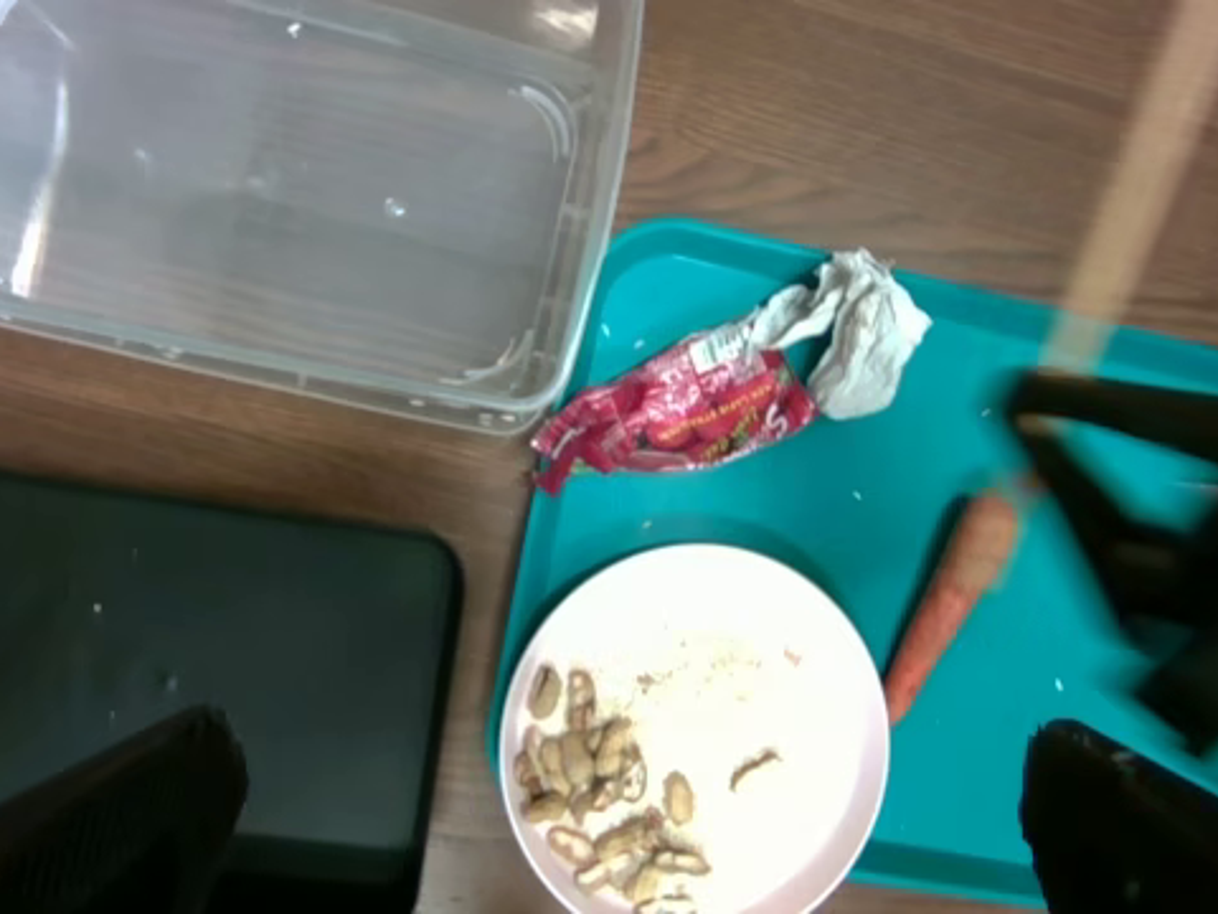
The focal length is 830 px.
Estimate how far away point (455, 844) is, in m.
0.400
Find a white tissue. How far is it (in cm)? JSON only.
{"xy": [861, 300], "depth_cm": 36.8}
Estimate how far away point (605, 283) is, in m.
0.406
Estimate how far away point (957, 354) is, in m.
0.431
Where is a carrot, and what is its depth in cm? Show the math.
Position in the image: (978, 549)
Edge pixels: (891, 723), (1004, 498)
Apparent span = √((1004 - 891)² + (723 - 498)²) = 252 px
Actual span ≈ 12.6 cm
Depth = focal length · actual span / apparent span = 830 · 12.6 / 252 = 41.5 cm
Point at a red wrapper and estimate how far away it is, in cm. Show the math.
Position in the image: (714, 402)
Edge pixels: (546, 468), (787, 367)
Apparent span = √((787 - 546)² + (468 - 367)²) = 261 px
Actual span ≈ 12.5 cm
Depth = focal length · actual span / apparent span = 830 · 12.5 / 261 = 39.8 cm
